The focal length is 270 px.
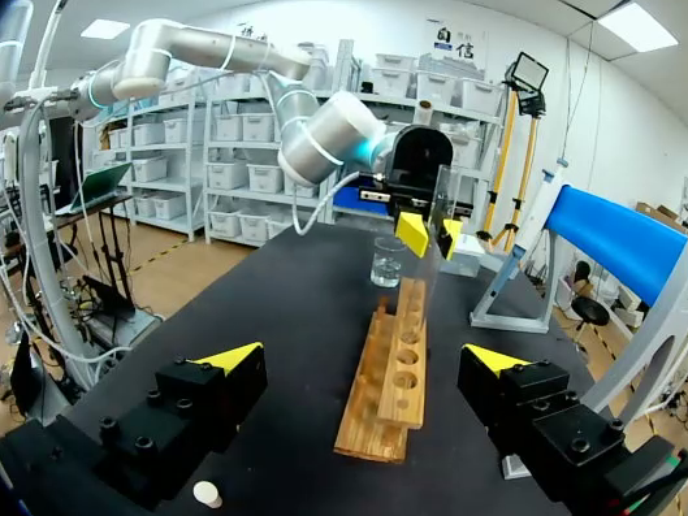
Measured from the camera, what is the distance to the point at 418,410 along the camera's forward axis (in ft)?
0.601

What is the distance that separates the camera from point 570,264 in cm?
205.9

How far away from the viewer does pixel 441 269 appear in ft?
2.038

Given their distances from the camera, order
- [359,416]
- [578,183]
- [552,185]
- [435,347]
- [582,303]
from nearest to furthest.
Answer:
[359,416] < [552,185] < [435,347] < [582,303] < [578,183]

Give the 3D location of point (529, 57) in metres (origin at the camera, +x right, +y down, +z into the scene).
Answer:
(1.110, -1.232, 1.042)

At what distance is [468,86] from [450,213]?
181.8 centimetres

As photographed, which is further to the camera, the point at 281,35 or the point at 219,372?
the point at 281,35

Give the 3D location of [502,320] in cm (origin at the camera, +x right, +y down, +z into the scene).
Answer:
(28.0, 11.4, 42.2)

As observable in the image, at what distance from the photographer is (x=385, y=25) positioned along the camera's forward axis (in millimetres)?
1780

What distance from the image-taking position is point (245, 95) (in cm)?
184.5

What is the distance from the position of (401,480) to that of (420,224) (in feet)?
0.795

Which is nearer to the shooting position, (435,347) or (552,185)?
(552,185)

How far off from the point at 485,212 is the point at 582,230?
5.708 feet

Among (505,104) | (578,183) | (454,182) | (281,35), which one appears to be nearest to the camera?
(454,182)

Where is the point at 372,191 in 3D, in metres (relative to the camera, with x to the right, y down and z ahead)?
(0.031, -0.073, 0.295)

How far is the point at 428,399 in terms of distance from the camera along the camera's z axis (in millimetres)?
286

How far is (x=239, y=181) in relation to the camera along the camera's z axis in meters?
2.272

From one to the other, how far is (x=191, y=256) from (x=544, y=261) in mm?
3345

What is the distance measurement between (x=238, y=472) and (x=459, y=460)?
216mm

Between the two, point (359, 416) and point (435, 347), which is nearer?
point (359, 416)

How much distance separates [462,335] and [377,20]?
2.659 m

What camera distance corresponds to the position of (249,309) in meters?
0.423

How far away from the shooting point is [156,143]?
2247 mm
